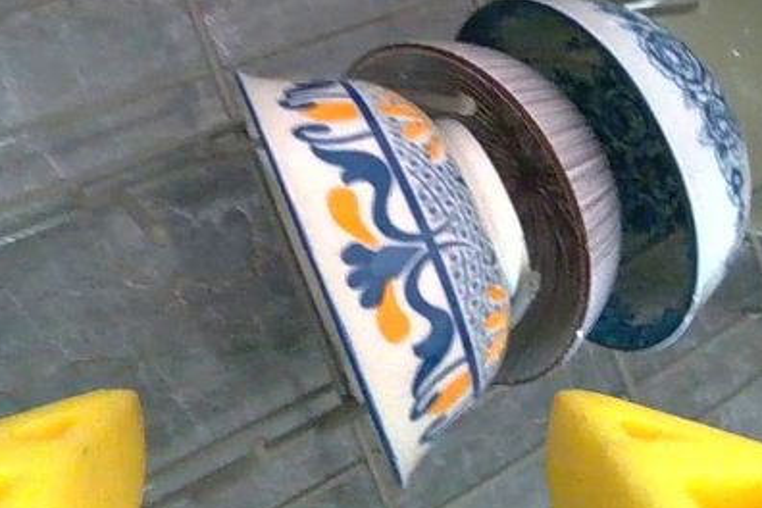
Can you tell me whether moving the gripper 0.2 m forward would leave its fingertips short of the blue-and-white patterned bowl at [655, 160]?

nope

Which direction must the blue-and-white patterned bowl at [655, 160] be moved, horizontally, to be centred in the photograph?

left

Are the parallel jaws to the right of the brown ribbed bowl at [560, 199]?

nope

